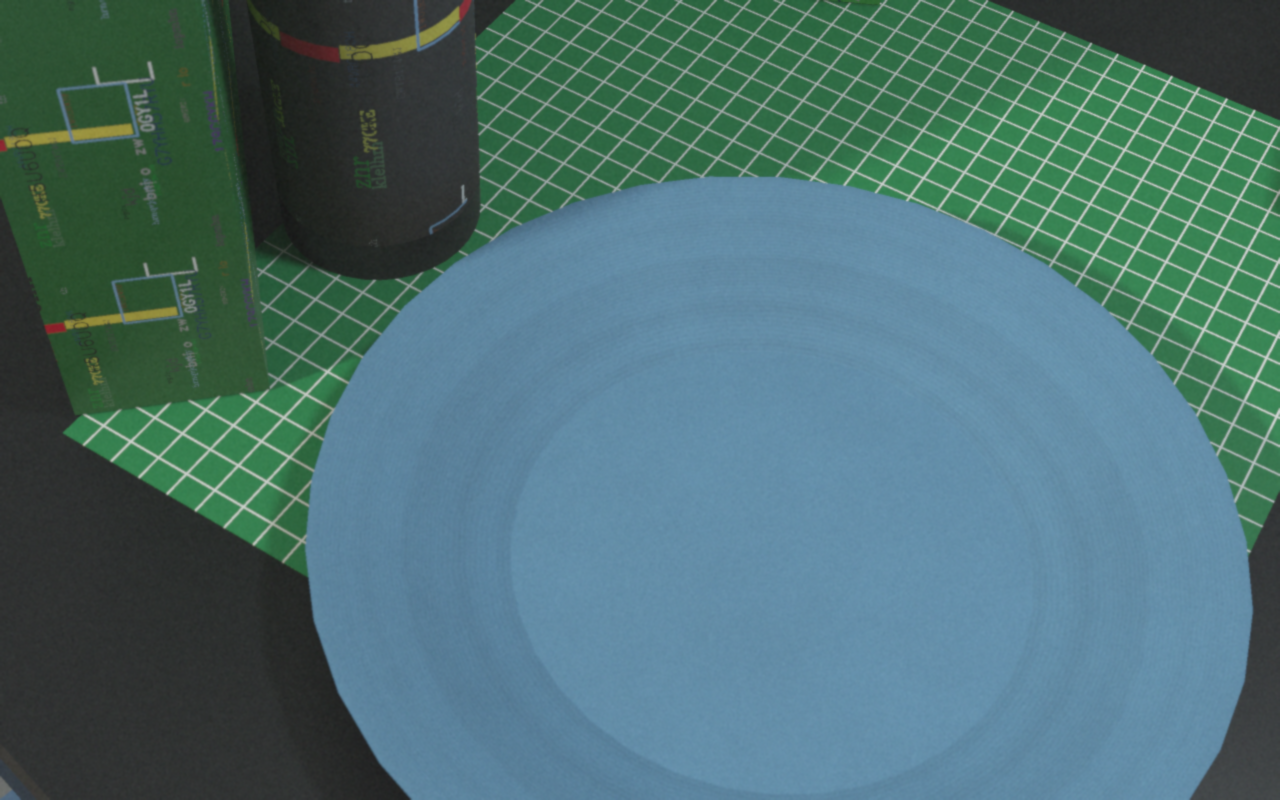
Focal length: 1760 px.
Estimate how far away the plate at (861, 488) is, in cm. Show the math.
Physical span ≈ 23.9 cm
Opposite edges: (311, 488), (1230, 488)
Span in pixels = 1230 − 311 = 919 px
Depth = focal length × physical span / span in pixels = 1760 × 23.9 / 919 = 45.8 cm
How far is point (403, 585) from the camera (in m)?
0.442
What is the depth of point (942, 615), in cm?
45.7
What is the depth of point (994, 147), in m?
0.571
